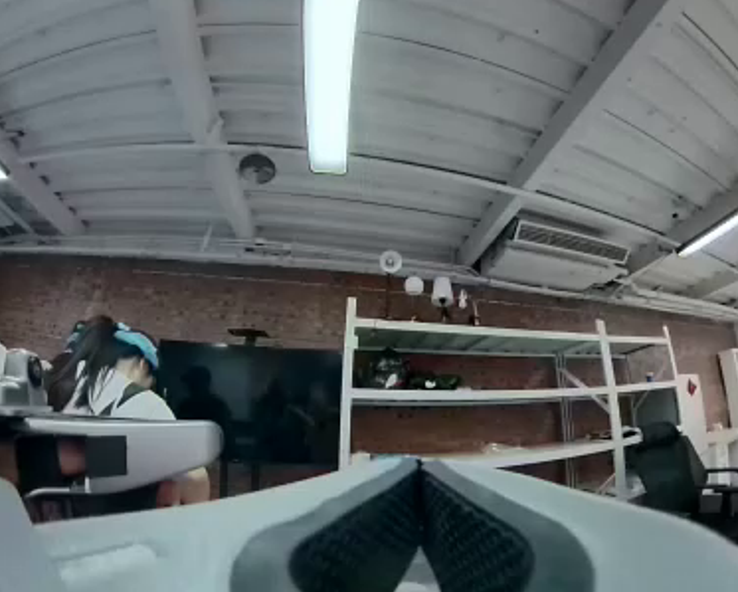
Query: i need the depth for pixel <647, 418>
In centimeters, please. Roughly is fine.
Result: 215 cm, roughly.
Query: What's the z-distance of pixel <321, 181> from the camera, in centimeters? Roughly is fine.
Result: Around 219 cm.
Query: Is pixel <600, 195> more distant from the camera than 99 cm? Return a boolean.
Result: true
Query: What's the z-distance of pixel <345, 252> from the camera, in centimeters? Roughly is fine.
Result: I'd estimate 257 cm.
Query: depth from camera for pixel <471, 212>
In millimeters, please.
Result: Maybe 2362 mm.
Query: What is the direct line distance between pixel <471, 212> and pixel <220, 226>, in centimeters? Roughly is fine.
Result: Around 230 cm, point to point.
